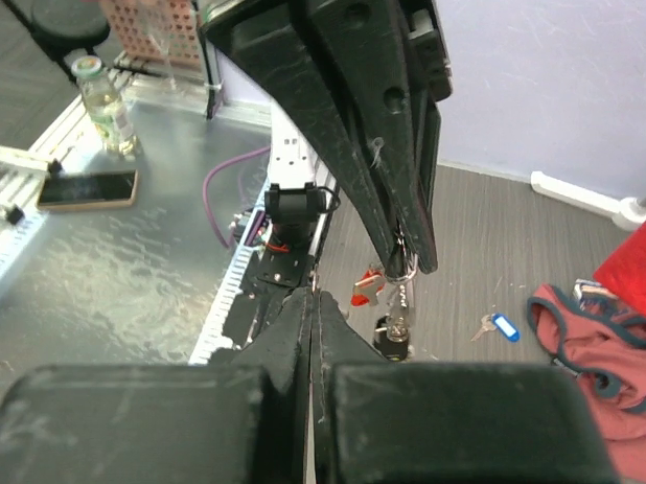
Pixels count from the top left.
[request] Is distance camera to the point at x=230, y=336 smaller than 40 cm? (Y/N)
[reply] N
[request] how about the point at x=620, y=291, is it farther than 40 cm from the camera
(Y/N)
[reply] Y
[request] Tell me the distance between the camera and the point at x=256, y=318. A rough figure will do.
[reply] 61 cm
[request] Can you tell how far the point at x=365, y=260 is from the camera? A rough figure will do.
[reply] 68 cm
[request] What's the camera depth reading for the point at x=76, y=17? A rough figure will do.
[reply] 134 cm
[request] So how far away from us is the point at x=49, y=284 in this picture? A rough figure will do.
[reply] 62 cm
